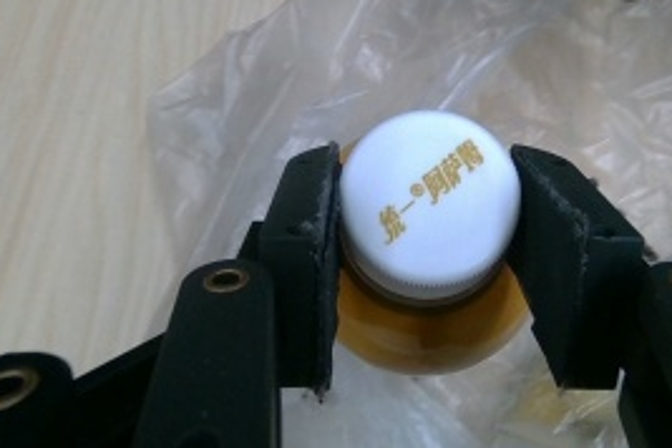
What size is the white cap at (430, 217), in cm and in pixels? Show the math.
True size ≈ 3.2 cm
Opposite edges: (430, 112), (430, 300)
Size in pixels = 300 - 112 = 188 px
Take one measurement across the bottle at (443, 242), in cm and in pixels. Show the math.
True size ≈ 2.7 cm
Opposite edges: (346, 242), (509, 242)
Size in pixels = 509 - 346 = 163 px
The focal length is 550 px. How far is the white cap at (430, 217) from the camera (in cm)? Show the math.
Depth = focal length · true size / size in pixels = 550 · 3.2 / 188 = 9.4 cm
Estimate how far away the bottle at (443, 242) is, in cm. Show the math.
Depth = focal length · true size / size in pixels = 550 · 2.7 / 163 = 9.1 cm
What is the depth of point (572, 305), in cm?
7.6
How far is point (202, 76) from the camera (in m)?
0.278
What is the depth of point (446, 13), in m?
0.285
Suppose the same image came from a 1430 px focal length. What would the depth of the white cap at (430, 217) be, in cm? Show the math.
Depth = focal length · true size / size in pixels = 1430 · 3.2 / 188 = 24.3 cm
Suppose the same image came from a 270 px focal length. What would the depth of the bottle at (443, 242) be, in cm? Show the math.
Depth = focal length · true size / size in pixels = 270 · 2.7 / 163 = 4.5 cm
